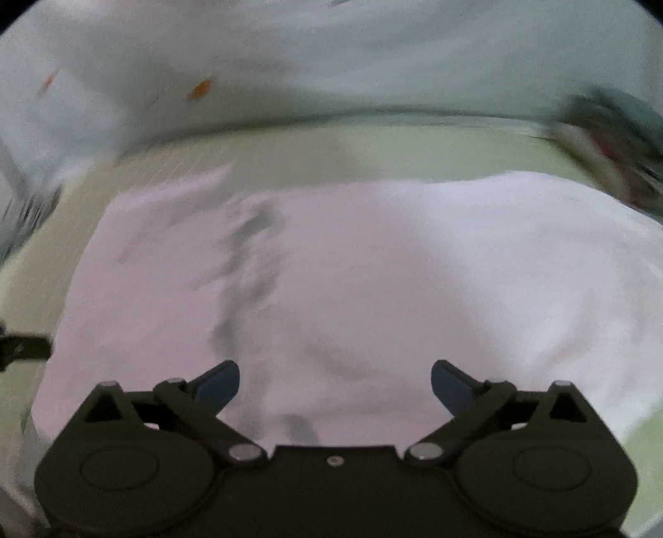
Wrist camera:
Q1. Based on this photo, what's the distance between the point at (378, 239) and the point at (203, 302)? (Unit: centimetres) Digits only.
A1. 17.6

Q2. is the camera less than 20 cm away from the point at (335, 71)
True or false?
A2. false

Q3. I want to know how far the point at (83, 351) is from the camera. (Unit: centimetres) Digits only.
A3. 23.0

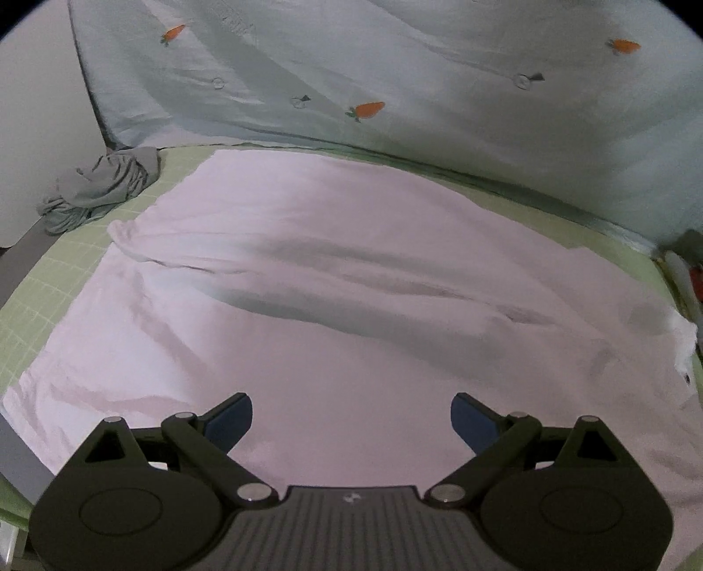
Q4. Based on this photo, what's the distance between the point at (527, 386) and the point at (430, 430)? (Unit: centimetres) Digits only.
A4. 11.3

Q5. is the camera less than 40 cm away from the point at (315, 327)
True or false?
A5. true

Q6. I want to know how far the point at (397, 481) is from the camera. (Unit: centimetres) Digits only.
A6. 23.2

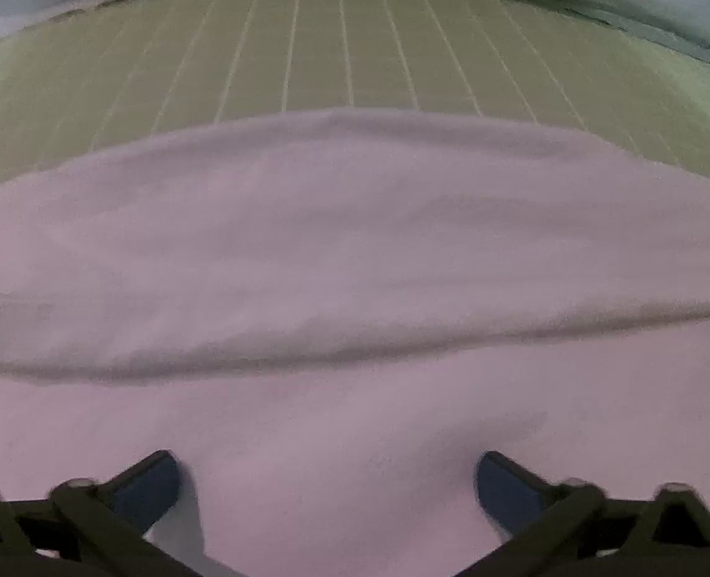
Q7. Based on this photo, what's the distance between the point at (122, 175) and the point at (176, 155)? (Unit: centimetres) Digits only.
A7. 2.9

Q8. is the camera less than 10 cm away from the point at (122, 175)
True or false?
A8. false

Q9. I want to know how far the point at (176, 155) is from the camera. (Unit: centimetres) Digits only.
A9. 21.4

